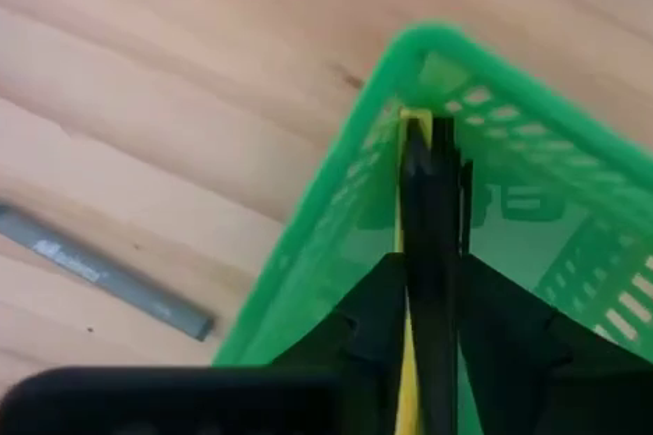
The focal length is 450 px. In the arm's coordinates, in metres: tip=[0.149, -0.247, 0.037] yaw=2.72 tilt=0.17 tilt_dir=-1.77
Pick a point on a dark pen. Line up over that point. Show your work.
Dark pen: pixel (427, 205)
Going straight down, the gripper lands at: (434, 271)
Gap right in the picture ≈ -0.002 m
Gap up in the picture ≈ 0.016 m
Picture right, in the arm's axes = (cos(yaw), sin(yaw)) = (cos(2.72), sin(2.72)) = (-0.912, 0.409)
Picture up, in the arm's axes = (-sin(yaw), cos(yaw)) = (-0.409, -0.912)
Move = gap right · picture right + gap up · picture up = -0.002 · (-0.912, 0.409) + 0.016 · (-0.409, -0.912) = (-0.005, -0.015) m
Goal = tip + move = (0.149, -0.247) + (-0.005, -0.015) = (0.144, -0.262) m
Length of the move = √((-0.005)² + (-0.015)²) = 0.016 m
Lined up before moving (within 0.02 m)? 0.016 < 0.02, so yes
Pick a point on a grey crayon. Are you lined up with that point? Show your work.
Grey crayon: pixel (85, 271)
Going straight down, the gripper lands at: (434, 271)
Gap right in the picture ≈ -0.115 m
Gap up in the picture ≈ -0.015 m
Picture right, in the arm's axes = (cos(yaw), sin(yaw)) = (cos(2.72), sin(2.72)) = (-0.912, 0.409)
Picture up, in the arm's axes = (-sin(yaw), cos(yaw)) = (-0.409, -0.912)
Move = gap right · picture right + gap up · picture up = -0.115 · (-0.912, 0.409) + (-0.015) · (-0.409, -0.912) = (0.111, -0.033) m
Goal = tip + move = (0.149, -0.247) + (0.111, -0.033) = (0.260, -0.280) m
Length of the move = √(0.111² + (-0.033)²) = 0.116 m
Lined up (within 0.02 m)? 0.116 ≥ 0.02, so no
